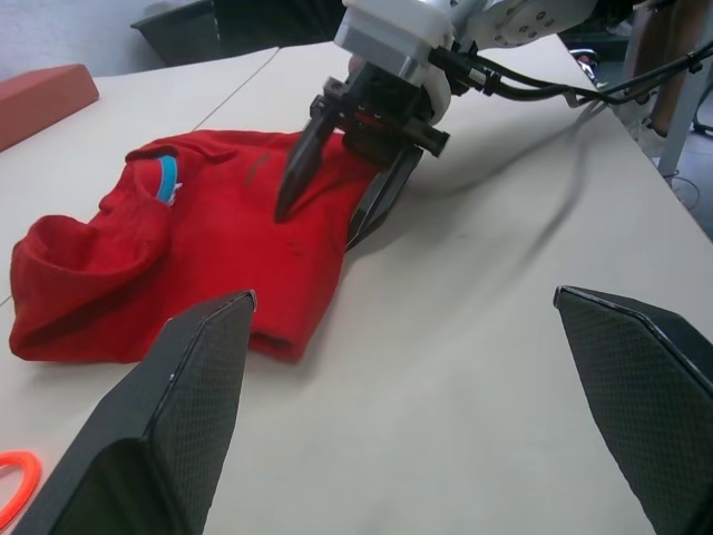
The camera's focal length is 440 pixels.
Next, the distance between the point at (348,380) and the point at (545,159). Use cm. approx. 20.8 cm
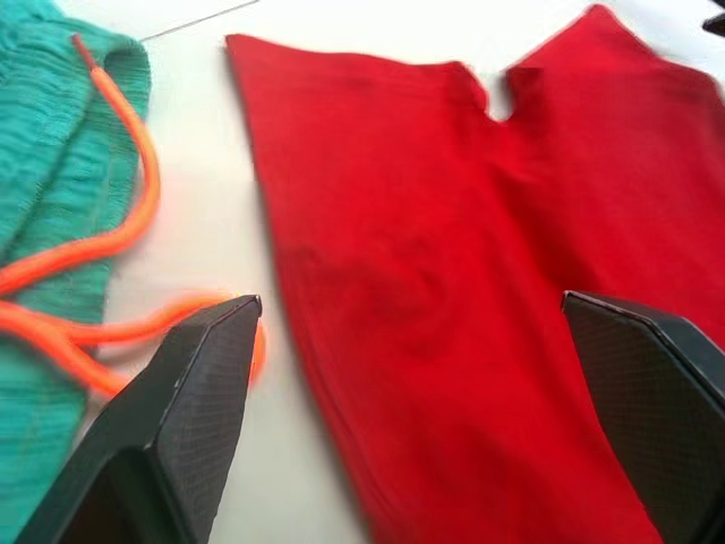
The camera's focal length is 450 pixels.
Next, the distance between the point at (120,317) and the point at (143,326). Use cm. approx. 0.9 cm
